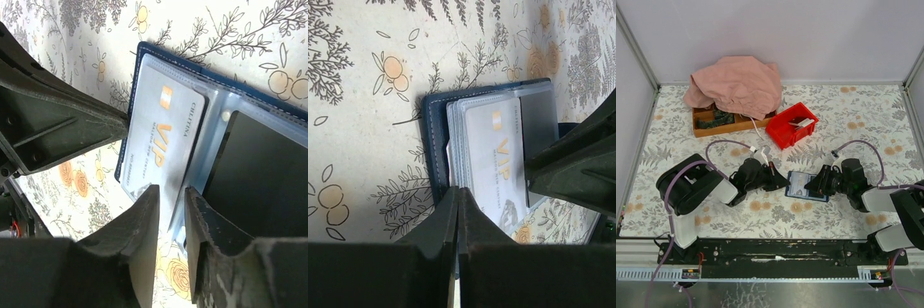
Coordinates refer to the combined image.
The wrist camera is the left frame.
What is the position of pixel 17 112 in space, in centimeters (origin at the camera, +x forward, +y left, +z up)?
(19.4, 9.2, 2.8)

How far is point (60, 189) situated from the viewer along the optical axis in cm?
33.2

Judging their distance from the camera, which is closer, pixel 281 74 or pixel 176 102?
pixel 281 74

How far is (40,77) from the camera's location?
0.635 feet

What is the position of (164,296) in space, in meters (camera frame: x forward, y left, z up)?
(0.195, -0.008, -0.101)

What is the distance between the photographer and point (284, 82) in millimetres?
111

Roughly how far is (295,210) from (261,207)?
0.01m

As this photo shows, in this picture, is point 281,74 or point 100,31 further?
point 100,31

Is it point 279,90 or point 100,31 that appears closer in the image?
point 279,90

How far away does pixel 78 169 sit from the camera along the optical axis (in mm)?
283

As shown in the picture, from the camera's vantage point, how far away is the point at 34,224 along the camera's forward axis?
43.4cm

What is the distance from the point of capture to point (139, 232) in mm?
83

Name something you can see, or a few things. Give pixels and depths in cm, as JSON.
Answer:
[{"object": "silver VIP card", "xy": [165, 138], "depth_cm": 15.5}]

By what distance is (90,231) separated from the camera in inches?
11.07

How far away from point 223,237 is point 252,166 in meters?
0.05

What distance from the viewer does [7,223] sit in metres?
0.49

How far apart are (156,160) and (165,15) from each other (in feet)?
0.28

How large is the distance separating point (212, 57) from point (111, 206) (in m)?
0.15
